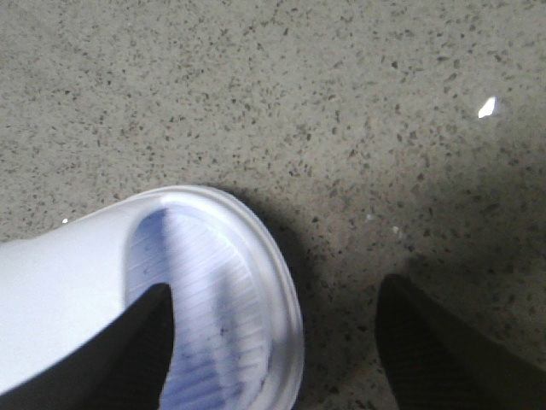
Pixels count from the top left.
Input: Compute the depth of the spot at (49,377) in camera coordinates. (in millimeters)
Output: Approximately 72 mm.
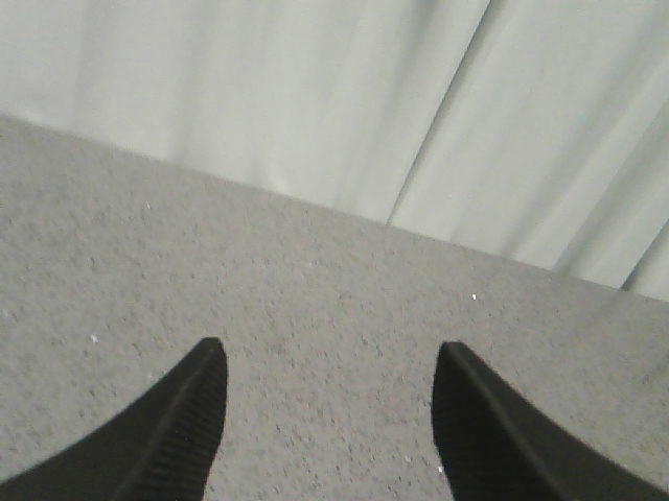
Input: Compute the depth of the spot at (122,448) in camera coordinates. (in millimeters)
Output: Approximately 71 mm.
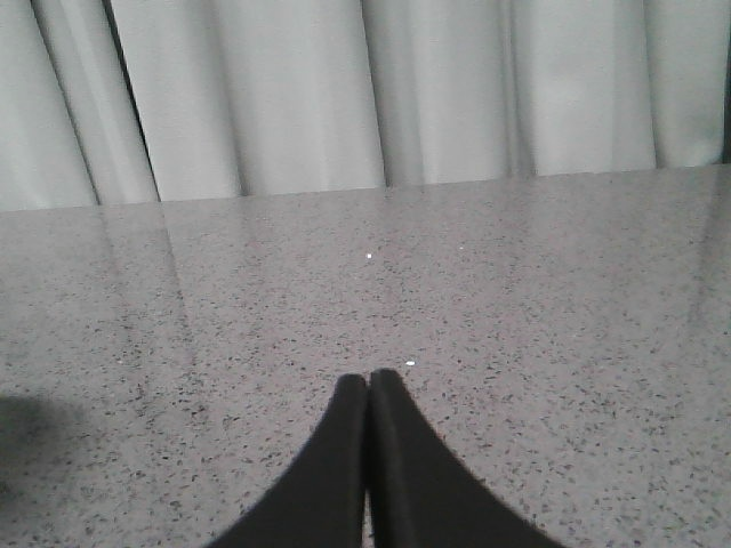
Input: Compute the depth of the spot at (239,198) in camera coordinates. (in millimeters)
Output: Approximately 642 mm.
